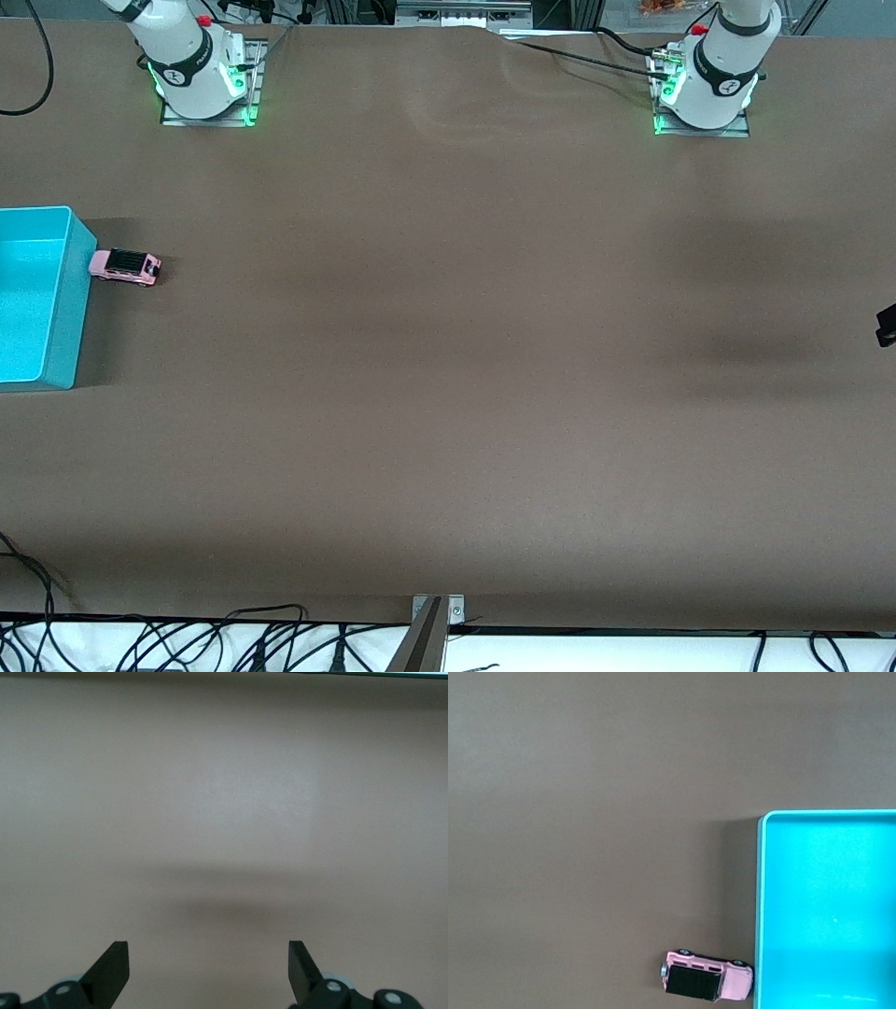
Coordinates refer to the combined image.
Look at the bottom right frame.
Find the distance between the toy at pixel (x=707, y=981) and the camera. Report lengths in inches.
Depth: 21 in.

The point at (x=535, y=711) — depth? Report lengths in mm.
About 542 mm.

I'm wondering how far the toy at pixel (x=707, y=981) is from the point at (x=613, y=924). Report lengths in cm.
Estimated: 15 cm.

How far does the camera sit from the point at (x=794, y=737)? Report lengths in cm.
The point at (x=794, y=737) sits about 53 cm away.

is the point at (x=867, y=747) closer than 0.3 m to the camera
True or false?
False.

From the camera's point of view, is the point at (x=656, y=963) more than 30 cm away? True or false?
True.

